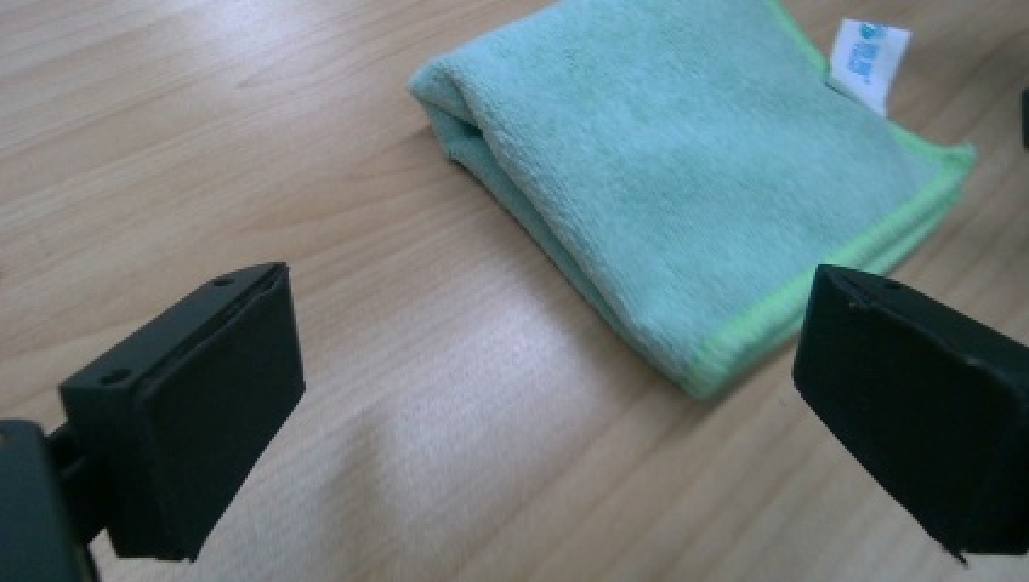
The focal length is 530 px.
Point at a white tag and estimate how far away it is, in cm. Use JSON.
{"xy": [870, 47], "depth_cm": 17.3}
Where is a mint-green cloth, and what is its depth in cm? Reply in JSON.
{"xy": [644, 120], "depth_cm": 14.7}
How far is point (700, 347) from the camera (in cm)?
12.3
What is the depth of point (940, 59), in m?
0.205
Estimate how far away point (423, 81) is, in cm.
15.4
